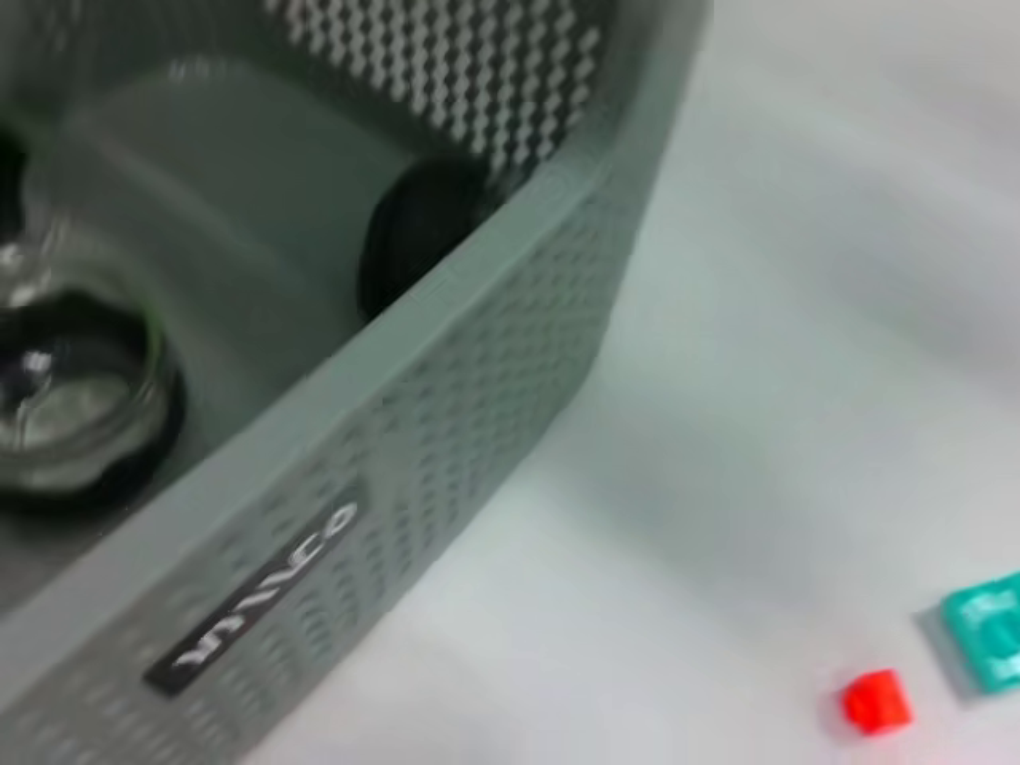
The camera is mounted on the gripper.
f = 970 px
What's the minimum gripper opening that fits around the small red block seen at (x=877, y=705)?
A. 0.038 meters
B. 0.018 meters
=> B
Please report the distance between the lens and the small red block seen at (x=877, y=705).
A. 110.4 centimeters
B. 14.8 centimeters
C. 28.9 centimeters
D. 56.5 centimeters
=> C
